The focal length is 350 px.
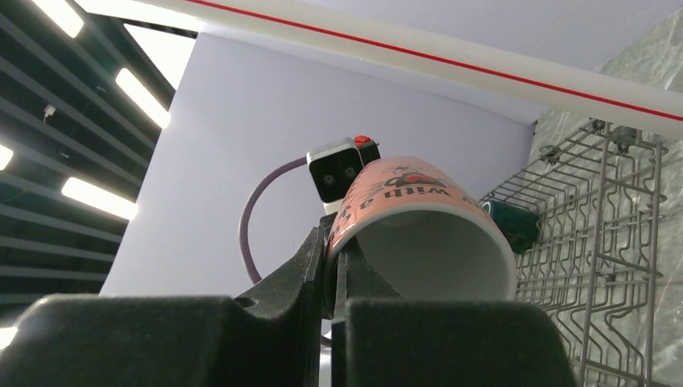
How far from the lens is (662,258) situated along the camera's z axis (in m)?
0.373

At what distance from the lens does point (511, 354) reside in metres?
0.030

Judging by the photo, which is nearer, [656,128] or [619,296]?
[656,128]

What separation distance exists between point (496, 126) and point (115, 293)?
978mm

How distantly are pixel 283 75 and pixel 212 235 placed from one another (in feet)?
1.418

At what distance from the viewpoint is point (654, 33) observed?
49.6 centimetres

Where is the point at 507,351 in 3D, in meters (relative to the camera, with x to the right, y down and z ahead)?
(0.014, 0.014, 0.030)

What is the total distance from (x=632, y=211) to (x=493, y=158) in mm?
429

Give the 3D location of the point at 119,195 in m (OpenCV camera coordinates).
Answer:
(-1.681, 0.027, 2.552)

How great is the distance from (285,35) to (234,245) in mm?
657

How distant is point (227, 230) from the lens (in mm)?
806

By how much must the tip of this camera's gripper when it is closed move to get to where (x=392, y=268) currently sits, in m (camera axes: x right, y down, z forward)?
(0.028, 0.019, 0.021)

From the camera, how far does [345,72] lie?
88.9 cm

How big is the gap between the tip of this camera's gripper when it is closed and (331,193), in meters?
0.140

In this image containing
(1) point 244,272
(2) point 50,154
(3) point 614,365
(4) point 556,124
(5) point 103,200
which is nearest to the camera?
(3) point 614,365

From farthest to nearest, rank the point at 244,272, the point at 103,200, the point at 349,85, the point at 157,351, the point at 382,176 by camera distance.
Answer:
the point at 103,200
the point at 349,85
the point at 244,272
the point at 382,176
the point at 157,351

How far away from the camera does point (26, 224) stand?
6.631 ft

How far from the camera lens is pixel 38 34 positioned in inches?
67.52

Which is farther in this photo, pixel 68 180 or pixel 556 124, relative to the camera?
pixel 68 180

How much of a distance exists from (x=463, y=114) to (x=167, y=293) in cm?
81.4

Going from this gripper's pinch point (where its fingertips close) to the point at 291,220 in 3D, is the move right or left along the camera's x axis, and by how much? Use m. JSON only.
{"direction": "left", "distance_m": 0.126}

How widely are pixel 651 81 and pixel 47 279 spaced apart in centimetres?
314.9

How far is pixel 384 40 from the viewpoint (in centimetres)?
21.0

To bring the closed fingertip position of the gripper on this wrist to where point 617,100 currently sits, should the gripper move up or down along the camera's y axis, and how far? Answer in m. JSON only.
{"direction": "up", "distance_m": 0.072}

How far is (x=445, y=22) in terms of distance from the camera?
627 millimetres

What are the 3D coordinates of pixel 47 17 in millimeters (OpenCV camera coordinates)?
(-1498, -871, 1728)

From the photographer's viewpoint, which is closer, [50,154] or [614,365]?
[614,365]
